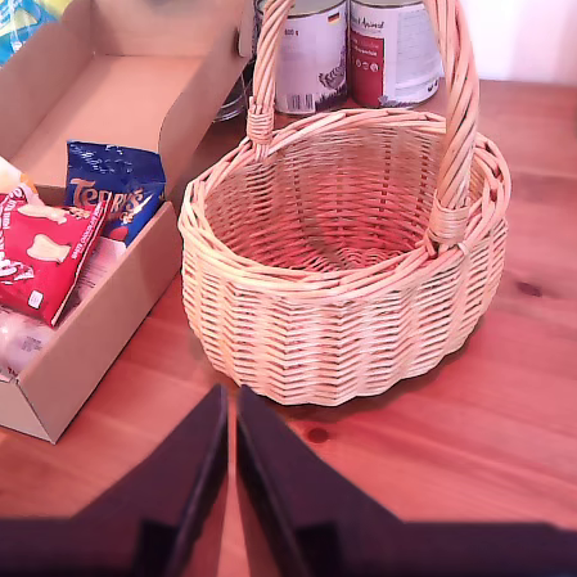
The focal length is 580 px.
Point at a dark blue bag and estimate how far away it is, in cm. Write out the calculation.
Pixel: (113, 192)
Endpoints: (109, 236), (117, 147)
Size in the image = √((117 - 109)² + (236 - 147)²) = 89 px
True size ≈ 7.6 cm
Depth = focal length × true size / size in the image = 580 × 7.6 / 89 = 49.5 cm
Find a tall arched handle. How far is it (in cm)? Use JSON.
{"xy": [454, 136], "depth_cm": 27.2}
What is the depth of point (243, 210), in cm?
44.2
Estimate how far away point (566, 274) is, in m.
0.448
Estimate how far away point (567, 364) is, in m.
0.389
